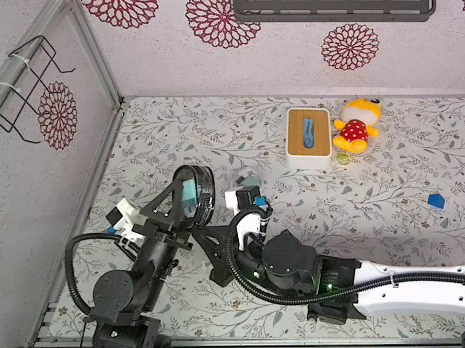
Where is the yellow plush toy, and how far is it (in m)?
(356, 126), 1.084 m
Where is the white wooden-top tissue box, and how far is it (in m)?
(309, 129), 1.111 m
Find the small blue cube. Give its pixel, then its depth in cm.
(436, 199), 100.7 cm
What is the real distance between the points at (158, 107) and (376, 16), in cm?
70.5
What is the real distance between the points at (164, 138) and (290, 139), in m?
0.375
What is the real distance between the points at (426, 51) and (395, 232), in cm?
55.6
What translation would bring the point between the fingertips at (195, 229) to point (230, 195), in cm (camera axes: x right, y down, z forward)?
6.8, -6.6, -6.1
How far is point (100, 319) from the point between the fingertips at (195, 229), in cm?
18.6
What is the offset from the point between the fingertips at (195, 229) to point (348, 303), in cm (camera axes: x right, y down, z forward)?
23.5, 6.7, -13.5
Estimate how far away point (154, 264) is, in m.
0.617
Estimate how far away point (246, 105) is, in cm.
121.8
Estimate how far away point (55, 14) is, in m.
0.904
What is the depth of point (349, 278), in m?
0.541
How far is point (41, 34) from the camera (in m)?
0.847
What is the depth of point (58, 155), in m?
0.980
